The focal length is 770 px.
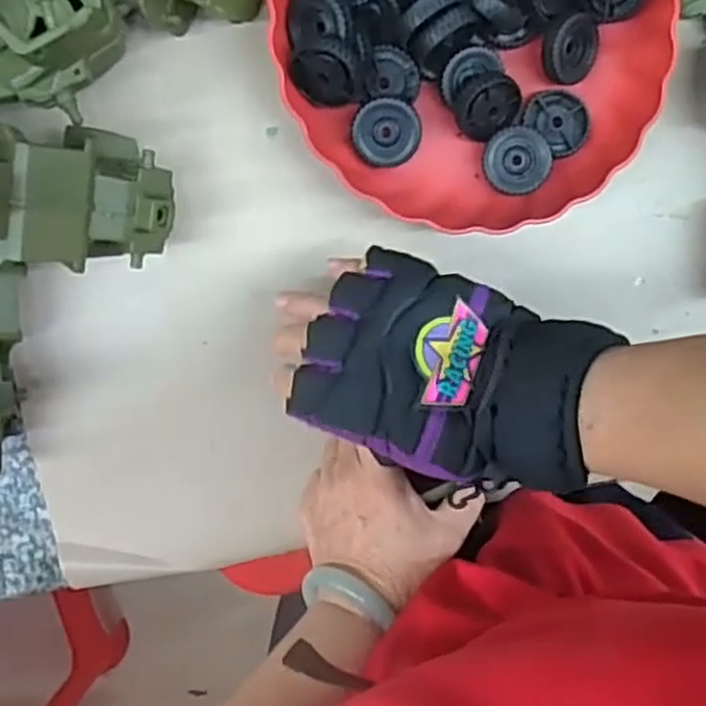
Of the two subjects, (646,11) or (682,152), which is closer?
(646,11)

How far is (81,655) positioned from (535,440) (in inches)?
38.80

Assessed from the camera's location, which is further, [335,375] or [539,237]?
[539,237]

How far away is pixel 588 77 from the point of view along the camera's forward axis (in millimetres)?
503

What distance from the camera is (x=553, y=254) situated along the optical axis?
20.81 inches

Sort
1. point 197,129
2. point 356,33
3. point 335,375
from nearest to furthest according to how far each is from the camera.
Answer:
point 335,375 < point 356,33 < point 197,129

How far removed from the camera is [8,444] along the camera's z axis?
1.677 feet

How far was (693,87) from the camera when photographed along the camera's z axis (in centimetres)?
51.7

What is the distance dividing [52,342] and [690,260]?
0.440 meters

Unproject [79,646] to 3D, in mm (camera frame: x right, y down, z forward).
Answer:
(-395, 425, 1135)

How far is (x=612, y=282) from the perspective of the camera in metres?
0.533

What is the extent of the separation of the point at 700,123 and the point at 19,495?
0.528m

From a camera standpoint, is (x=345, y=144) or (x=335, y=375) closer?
(x=335, y=375)

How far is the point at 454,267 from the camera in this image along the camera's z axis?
1.684ft

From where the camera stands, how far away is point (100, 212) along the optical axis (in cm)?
43.1

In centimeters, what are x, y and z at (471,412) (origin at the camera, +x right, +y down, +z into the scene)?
(6.1, 3.1, 39.3)

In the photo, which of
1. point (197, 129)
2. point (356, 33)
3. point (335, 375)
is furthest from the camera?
point (197, 129)

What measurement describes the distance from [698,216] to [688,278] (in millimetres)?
44

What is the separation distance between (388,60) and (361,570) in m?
0.309

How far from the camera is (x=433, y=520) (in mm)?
439

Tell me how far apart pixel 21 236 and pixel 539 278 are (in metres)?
0.326

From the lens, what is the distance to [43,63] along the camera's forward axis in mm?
424

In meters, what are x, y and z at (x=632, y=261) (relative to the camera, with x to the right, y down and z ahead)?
(0.196, -0.064, 0.529)
